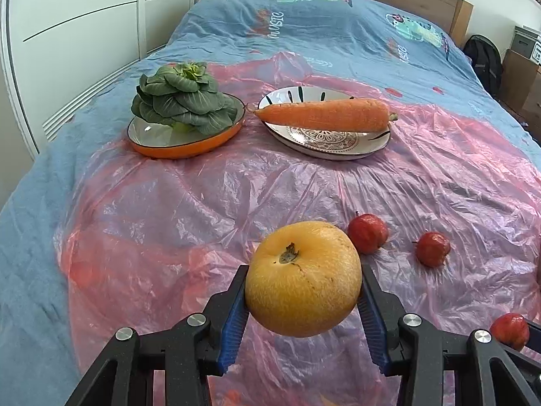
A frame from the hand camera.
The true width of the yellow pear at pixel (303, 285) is 4.6cm.
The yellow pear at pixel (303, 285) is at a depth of 8.8cm.
